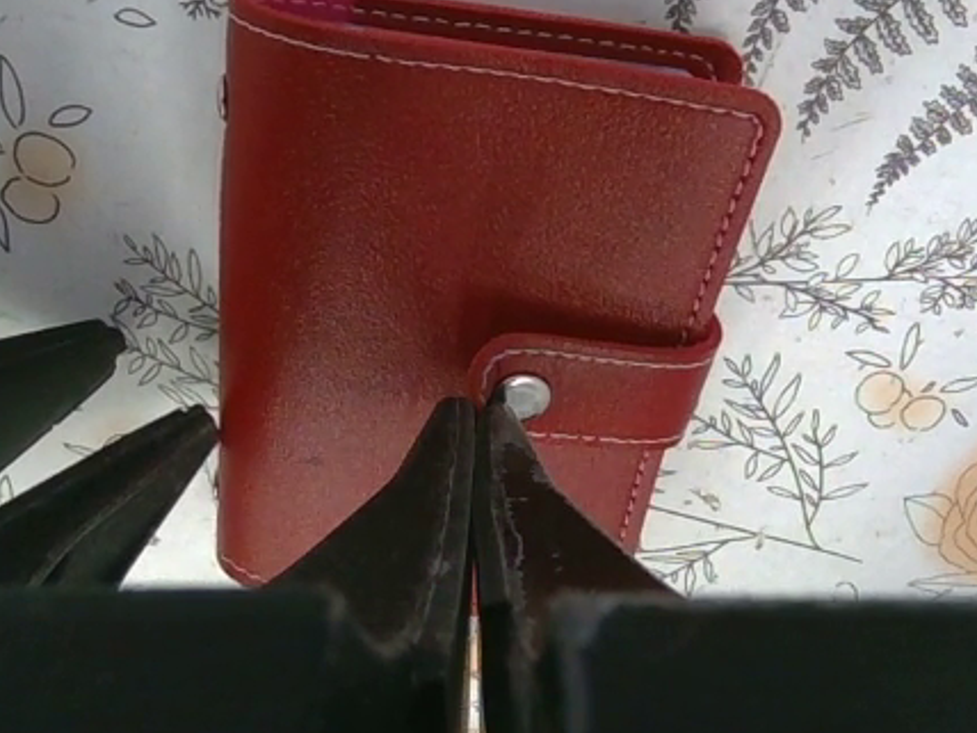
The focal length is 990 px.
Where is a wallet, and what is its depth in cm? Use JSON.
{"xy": [496, 160], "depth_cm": 13.6}
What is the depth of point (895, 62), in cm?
15.0
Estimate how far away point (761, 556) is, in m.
0.203
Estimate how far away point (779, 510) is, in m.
0.196
